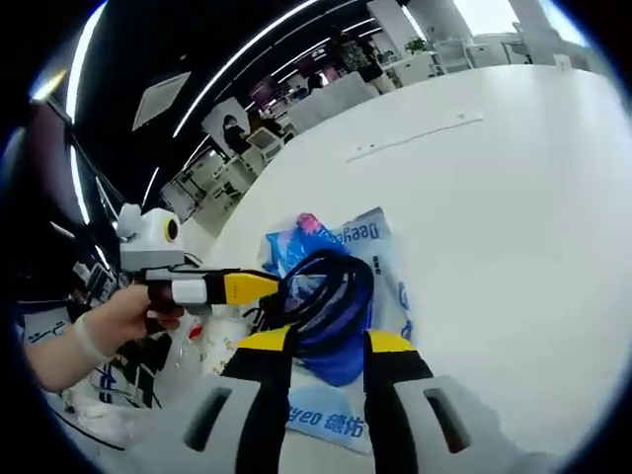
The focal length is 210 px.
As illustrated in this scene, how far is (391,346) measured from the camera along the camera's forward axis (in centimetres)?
8.7

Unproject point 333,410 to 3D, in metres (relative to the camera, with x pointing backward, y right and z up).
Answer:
(-0.112, 0.005, -0.122)

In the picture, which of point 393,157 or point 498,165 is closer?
point 498,165

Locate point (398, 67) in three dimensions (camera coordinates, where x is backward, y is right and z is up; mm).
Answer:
(-1925, 960, 2289)

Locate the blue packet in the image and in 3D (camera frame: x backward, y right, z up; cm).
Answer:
(370, 252), at (-19.8, 4.3, -1.2)

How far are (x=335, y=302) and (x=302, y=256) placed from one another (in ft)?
0.320

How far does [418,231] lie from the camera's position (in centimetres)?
19.4

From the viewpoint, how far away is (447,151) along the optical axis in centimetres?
24.6

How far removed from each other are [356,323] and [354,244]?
8.8 centimetres

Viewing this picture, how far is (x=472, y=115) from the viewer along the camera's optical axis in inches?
10.63

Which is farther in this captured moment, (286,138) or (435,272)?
(286,138)

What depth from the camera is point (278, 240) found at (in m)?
0.253

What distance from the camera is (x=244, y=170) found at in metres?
3.798

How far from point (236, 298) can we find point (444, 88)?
29.20 inches

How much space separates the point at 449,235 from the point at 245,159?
363.3 centimetres

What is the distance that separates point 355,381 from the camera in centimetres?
12.7

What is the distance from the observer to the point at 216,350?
15.1 cm

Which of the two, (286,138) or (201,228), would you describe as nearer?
(201,228)
